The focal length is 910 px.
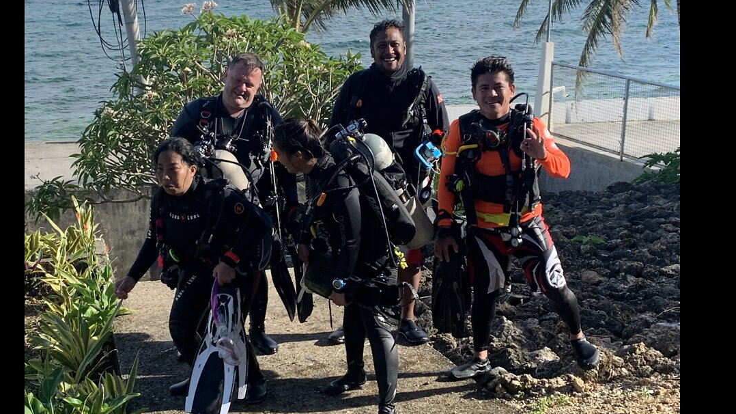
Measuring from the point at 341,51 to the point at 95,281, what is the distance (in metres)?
38.8

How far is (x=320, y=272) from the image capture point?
4811 millimetres

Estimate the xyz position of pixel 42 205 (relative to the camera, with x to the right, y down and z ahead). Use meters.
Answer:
(-3.05, -0.02, 8.46)

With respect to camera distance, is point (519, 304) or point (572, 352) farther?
point (519, 304)

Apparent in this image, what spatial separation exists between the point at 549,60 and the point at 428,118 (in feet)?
24.5

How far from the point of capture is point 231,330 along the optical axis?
495 centimetres

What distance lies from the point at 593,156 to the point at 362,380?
756cm

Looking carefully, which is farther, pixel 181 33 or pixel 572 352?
pixel 181 33

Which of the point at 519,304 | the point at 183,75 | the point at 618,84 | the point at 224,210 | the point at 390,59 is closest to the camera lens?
the point at 224,210

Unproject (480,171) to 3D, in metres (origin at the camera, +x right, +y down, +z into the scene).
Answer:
(0.63, -0.20, 5.08)

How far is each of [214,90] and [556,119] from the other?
7023 mm

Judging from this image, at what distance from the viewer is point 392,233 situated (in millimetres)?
4819

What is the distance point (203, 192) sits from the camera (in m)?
4.94

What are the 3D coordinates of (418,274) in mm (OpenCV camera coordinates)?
(345, 462, 6169)

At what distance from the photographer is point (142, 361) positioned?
6.10 meters

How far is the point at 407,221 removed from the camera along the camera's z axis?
15.7ft

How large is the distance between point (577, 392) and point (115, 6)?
7.38 meters

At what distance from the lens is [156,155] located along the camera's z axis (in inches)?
191

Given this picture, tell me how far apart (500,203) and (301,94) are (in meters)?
4.00

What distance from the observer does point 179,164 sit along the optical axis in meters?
4.81

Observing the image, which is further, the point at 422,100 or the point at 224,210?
the point at 422,100

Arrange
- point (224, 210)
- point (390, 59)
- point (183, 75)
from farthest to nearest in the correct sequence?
1. point (183, 75)
2. point (390, 59)
3. point (224, 210)

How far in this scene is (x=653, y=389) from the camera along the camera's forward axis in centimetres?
510
